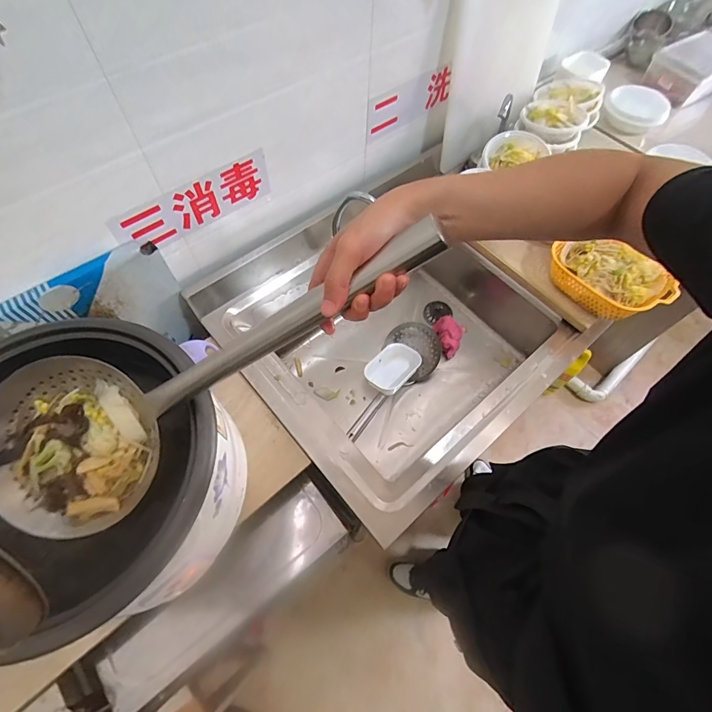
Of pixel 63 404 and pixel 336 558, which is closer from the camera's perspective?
pixel 63 404

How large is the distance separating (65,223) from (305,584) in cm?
115.1

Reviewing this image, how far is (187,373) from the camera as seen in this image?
44.6 centimetres

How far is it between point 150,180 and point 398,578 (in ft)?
3.931

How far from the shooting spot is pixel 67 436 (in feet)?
1.647

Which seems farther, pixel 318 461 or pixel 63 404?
pixel 318 461

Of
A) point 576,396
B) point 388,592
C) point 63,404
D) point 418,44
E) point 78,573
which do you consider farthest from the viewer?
point 576,396

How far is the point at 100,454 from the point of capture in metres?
0.505

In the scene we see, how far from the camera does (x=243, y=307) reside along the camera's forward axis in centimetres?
83.7

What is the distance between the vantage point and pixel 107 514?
1.630 feet

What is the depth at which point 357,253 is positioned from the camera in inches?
12.49

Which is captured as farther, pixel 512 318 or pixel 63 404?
pixel 512 318

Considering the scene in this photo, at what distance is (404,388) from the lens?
95.4 cm

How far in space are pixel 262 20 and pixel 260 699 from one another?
1.735 meters

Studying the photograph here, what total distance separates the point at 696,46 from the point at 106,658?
5.405 feet

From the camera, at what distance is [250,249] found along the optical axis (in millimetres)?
892

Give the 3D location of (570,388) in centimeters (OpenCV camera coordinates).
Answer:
(81.3, 12.5, 152.3)

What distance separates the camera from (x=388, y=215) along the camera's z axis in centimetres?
31.8

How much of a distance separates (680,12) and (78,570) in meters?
1.635

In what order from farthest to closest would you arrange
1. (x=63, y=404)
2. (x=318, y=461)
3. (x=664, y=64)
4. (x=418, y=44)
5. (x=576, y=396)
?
(x=576, y=396) → (x=664, y=64) → (x=418, y=44) → (x=318, y=461) → (x=63, y=404)

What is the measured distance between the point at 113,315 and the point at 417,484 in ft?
1.990

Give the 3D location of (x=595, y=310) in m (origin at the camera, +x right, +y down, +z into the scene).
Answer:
(0.464, -0.088, 0.779)

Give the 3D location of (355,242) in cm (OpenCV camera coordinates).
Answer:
(-0.1, -8.9, 31.4)
